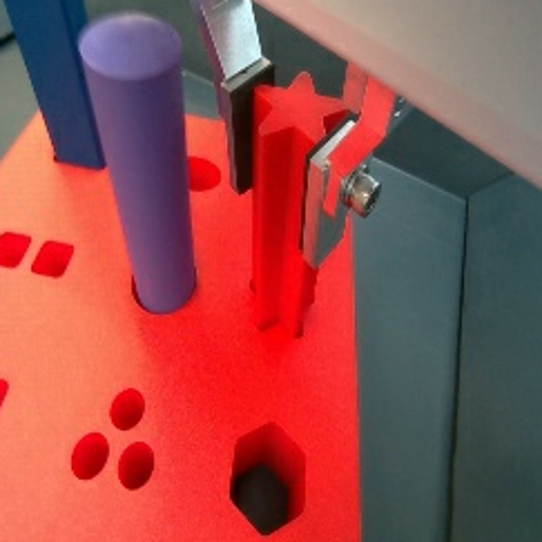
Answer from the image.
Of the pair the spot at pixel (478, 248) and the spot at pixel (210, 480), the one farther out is the spot at pixel (478, 248).
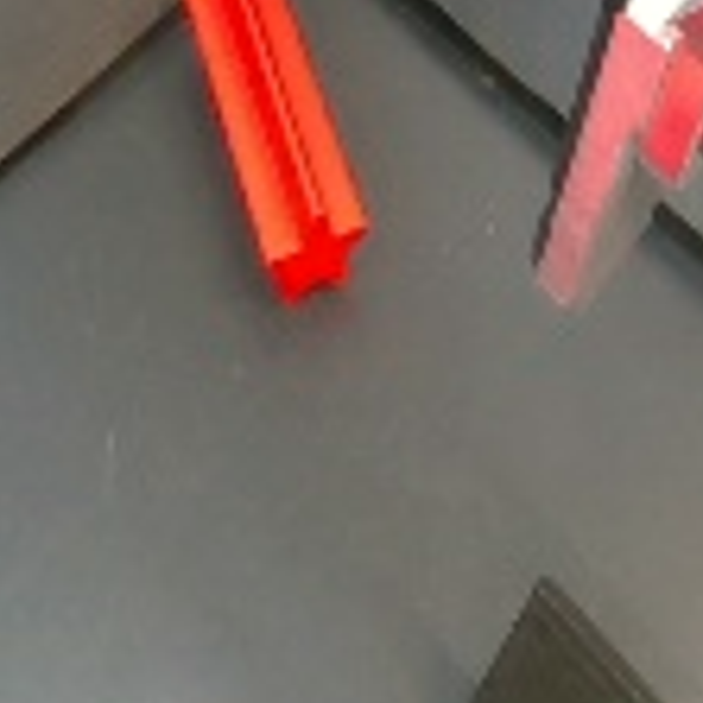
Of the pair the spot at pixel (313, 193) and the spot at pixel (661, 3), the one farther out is the spot at pixel (313, 193).
